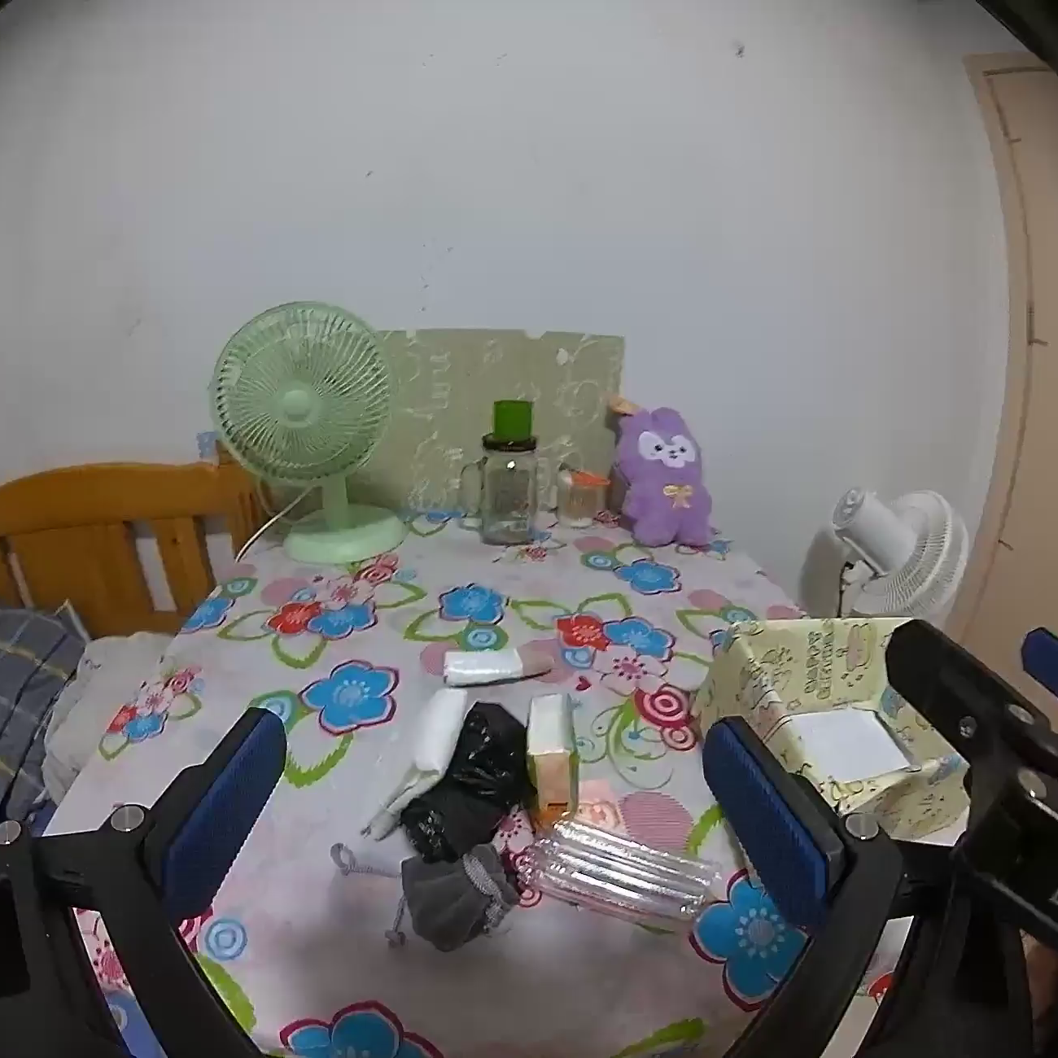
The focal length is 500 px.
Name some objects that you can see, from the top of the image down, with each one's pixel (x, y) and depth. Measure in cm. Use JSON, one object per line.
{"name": "green electric fan", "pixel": [300, 394], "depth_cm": 48.3}
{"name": "purple plush toy", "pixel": [666, 500], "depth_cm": 66.3}
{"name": "white electric fan", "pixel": [914, 547], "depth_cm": 64.9}
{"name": "white plastic roll", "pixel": [461, 668], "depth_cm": 40.8}
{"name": "yellow patterned box", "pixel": [767, 674], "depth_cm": 32.6}
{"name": "white plastic roll", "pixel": [435, 738], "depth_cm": 25.3}
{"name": "small orange box", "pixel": [553, 758], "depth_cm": 24.4}
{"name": "black plastic bag", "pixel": [486, 776], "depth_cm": 26.6}
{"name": "clear plastic packet", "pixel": [577, 863], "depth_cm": 23.5}
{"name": "gray drawstring pouch", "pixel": [449, 905], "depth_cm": 20.9}

